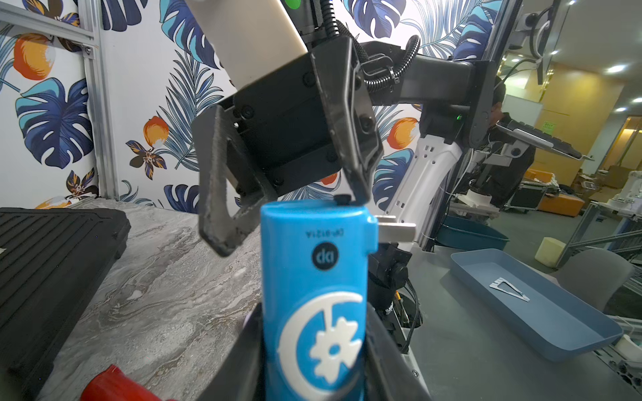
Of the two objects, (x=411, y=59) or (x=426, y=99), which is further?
(x=426, y=99)

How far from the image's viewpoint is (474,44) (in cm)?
58.6

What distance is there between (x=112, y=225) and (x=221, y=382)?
0.505 m

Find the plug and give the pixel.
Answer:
(396, 227)

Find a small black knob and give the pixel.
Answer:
(342, 199)

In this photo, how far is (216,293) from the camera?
42.4cm

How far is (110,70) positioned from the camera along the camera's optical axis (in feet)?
2.010

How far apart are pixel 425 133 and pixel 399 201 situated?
113 millimetres

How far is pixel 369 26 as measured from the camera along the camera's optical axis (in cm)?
57.0

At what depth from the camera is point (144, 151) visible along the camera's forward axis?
0.688 m

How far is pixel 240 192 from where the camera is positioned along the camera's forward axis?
146 mm

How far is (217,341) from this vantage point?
345 mm

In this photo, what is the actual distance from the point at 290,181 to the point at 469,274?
24.56 inches

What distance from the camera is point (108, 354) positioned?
299mm

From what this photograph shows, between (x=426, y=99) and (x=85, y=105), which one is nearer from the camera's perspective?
(x=426, y=99)

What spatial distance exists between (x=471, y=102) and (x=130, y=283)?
63.6 centimetres

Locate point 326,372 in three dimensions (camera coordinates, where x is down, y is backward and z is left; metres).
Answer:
(0.050, -0.065, -0.003)

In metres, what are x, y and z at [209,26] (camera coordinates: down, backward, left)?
(-0.091, -0.134, 0.064)

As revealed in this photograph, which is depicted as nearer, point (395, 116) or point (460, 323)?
point (460, 323)
